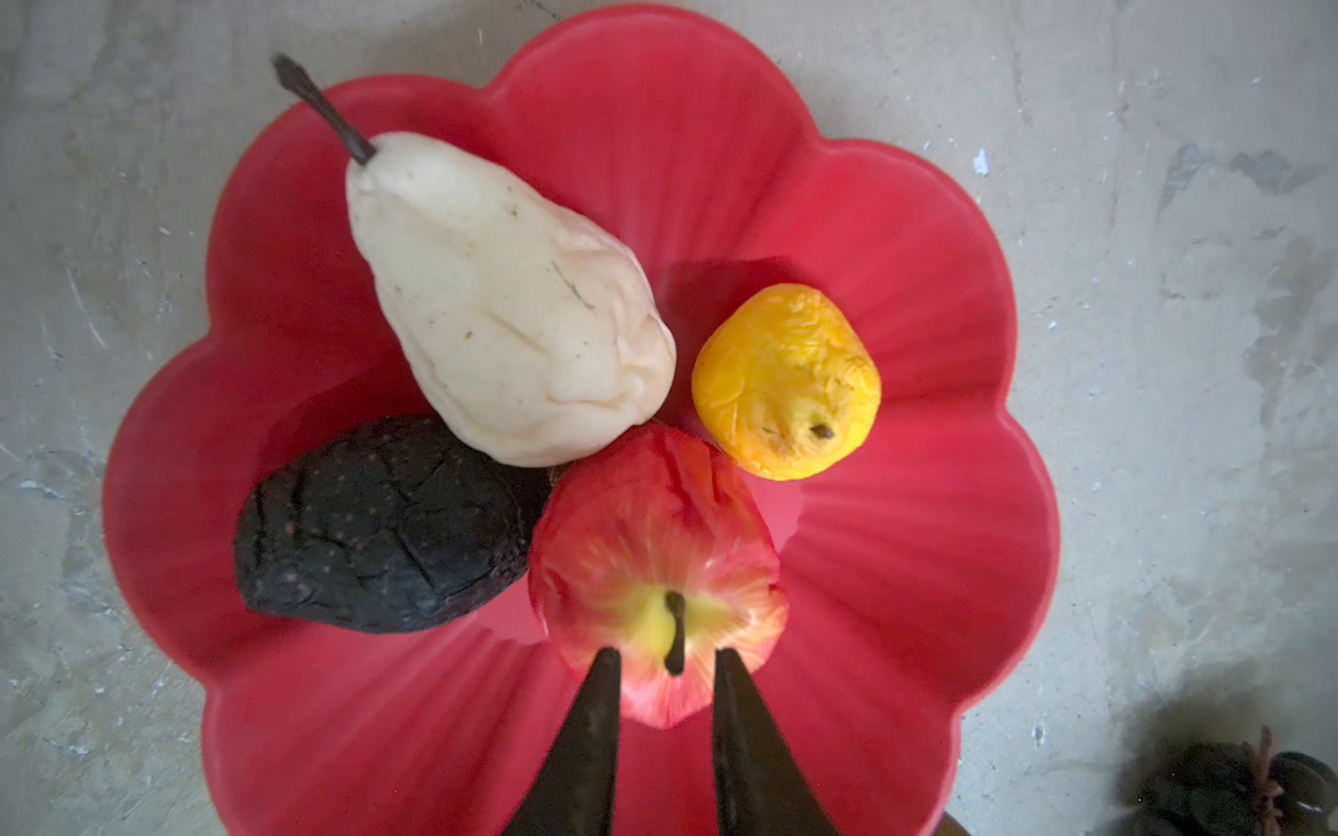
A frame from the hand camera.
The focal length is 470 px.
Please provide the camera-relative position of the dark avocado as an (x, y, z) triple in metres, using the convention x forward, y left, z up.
(0.116, 0.070, -0.028)
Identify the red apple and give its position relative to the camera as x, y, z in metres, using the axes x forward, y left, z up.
(0.109, 0.003, -0.030)
